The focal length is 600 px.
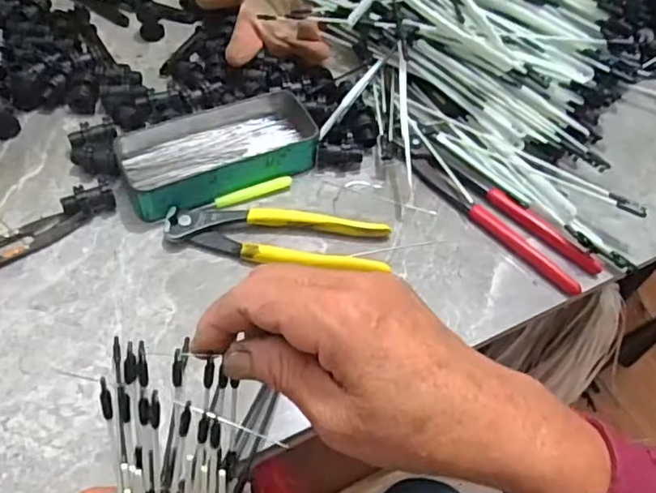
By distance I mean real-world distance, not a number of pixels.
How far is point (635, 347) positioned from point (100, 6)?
1248 mm

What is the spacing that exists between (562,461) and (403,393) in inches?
2.59

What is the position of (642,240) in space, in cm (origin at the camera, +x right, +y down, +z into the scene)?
(25.8, -0.5, 48.9)

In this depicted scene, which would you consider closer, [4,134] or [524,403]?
[524,403]

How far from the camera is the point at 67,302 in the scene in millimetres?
413

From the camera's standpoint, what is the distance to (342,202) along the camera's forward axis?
485mm

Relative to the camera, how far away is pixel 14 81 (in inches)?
20.03

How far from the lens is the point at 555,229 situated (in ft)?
1.511

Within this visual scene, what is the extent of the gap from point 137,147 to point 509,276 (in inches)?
12.14

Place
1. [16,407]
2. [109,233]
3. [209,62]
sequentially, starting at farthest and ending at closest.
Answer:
[209,62], [109,233], [16,407]

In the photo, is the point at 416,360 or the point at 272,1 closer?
the point at 416,360

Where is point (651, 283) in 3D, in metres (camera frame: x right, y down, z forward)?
(0.841, 0.096, 1.549)

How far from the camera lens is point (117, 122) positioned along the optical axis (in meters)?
0.503

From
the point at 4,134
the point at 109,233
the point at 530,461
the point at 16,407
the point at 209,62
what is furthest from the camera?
the point at 209,62

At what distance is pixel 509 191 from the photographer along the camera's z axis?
0.488 meters

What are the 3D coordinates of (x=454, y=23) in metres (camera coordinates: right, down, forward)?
(0.112, -0.196, 0.525)

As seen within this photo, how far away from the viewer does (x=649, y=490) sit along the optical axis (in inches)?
9.24

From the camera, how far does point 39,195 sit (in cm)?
47.0

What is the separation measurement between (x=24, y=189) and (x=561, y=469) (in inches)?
16.99

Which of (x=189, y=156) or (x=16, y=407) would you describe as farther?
(x=189, y=156)

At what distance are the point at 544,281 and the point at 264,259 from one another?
209 mm

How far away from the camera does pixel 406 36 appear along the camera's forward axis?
1.738 feet

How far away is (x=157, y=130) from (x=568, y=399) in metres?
0.745
